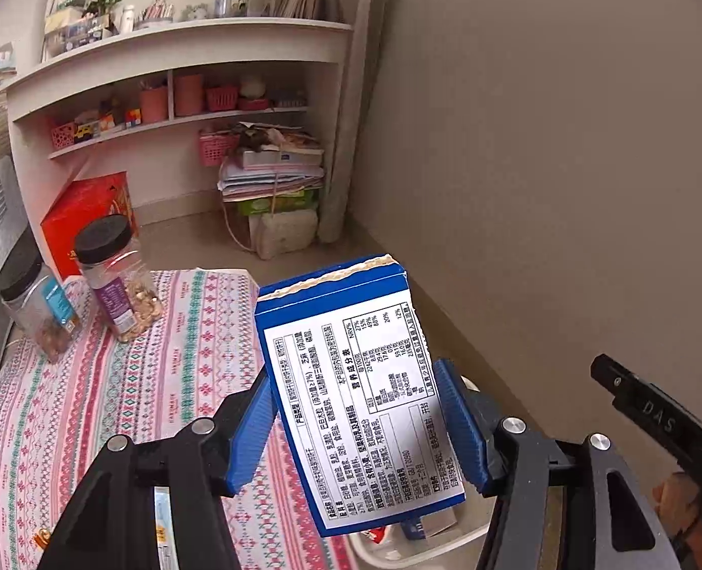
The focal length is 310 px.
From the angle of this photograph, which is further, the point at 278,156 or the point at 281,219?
the point at 281,219

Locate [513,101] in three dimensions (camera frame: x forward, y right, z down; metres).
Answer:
(0.462, 0.310, -0.355)

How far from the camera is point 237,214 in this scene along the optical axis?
3.233 ft

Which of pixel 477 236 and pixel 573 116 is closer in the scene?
pixel 573 116

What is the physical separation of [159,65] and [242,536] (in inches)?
35.65

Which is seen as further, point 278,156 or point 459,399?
point 278,156

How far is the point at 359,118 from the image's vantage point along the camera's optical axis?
88.7 centimetres

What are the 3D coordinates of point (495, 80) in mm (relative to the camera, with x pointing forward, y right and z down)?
(478, 288, -416)

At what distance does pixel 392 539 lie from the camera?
0.370m

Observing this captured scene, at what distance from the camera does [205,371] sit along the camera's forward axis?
36.5cm

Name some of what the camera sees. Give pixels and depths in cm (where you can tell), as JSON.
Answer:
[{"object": "red box", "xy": [88, 217]}, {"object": "pink patterned cloth", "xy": [113, 409], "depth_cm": 29.7}, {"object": "blue carton", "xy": [360, 399], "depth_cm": 10.1}, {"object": "white waste bin", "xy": [418, 558]}]

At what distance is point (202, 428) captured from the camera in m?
0.070

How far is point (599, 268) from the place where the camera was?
0.397 m

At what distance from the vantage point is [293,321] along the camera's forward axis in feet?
0.357

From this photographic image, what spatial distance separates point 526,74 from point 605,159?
0.724 feet

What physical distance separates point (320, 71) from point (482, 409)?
1047 millimetres

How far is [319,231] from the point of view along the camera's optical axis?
1.029 meters

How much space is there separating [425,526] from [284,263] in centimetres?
83.2
